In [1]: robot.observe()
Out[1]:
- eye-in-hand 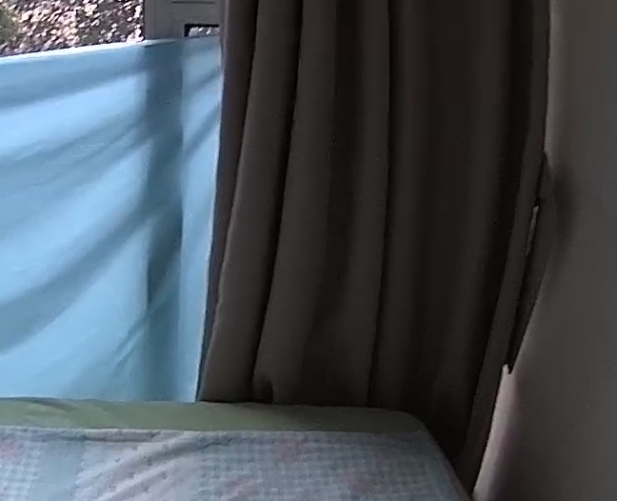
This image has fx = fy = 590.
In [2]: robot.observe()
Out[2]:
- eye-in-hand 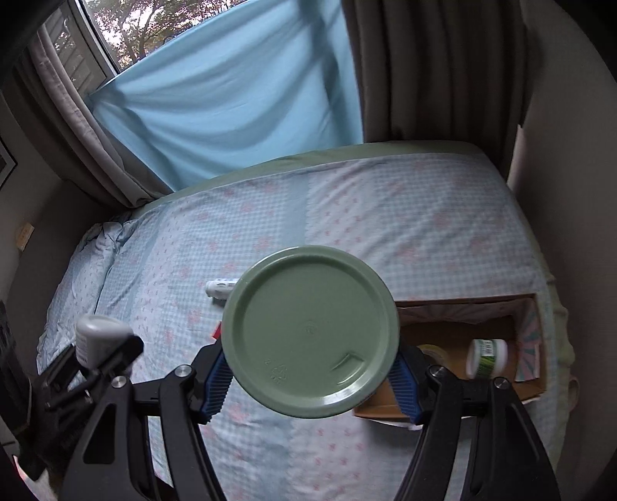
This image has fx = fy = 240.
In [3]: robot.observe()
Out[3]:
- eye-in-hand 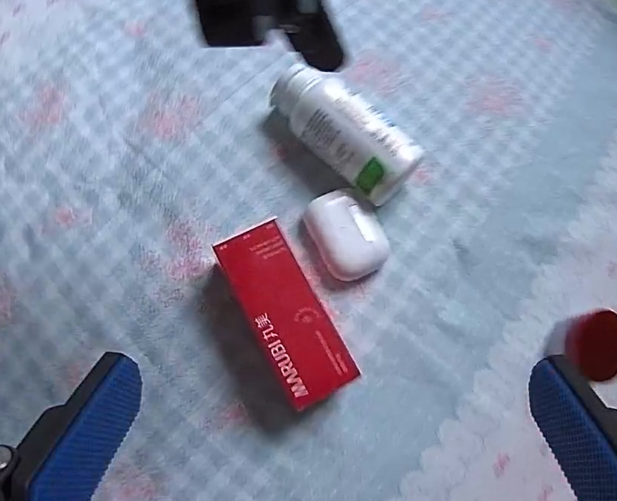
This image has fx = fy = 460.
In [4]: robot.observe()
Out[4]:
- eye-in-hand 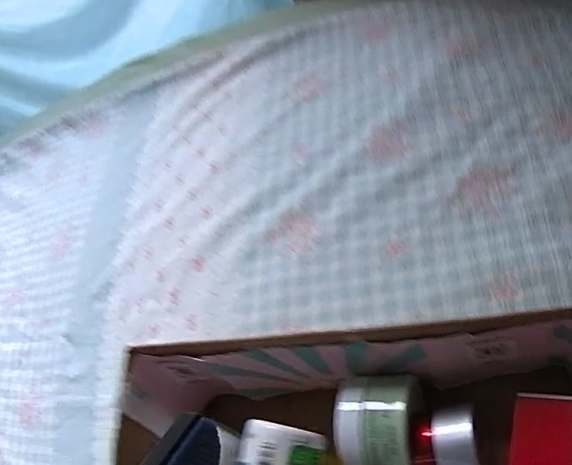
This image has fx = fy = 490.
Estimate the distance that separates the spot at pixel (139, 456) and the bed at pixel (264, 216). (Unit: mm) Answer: Approx. 251 mm
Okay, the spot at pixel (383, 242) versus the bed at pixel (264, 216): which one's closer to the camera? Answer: The spot at pixel (383, 242)
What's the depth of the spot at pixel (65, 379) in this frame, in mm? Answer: Approx. 485 mm
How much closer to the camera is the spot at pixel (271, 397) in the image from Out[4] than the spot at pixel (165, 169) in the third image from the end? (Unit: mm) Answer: 696 mm
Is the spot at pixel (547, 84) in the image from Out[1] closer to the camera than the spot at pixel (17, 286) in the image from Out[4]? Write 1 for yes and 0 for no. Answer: 0
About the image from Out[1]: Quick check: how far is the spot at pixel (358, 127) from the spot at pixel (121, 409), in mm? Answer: Approx. 611 mm
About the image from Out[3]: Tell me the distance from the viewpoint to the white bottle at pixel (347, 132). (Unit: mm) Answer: Approx. 274 mm
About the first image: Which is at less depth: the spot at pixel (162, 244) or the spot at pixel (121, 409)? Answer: The spot at pixel (121, 409)
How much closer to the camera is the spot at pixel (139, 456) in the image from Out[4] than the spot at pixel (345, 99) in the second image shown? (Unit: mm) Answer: 446 mm
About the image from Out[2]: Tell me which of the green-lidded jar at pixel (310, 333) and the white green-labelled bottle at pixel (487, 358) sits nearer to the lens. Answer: The green-lidded jar
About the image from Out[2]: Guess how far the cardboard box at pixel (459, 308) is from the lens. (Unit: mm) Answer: Approx. 313 mm
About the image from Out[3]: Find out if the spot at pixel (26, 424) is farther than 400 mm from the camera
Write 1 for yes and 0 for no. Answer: 0
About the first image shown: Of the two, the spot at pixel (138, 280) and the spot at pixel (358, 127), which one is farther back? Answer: The spot at pixel (138, 280)
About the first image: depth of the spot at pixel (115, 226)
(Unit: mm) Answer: Approx. 1093 mm
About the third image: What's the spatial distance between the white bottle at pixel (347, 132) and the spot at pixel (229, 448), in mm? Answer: Approx. 200 mm
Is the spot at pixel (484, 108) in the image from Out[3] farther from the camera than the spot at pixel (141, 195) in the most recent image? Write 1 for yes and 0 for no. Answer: 0
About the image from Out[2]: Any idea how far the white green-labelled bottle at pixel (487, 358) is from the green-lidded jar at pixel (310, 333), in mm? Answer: Approx. 347 mm
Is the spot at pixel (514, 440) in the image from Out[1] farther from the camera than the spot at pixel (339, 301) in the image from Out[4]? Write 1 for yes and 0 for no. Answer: 1
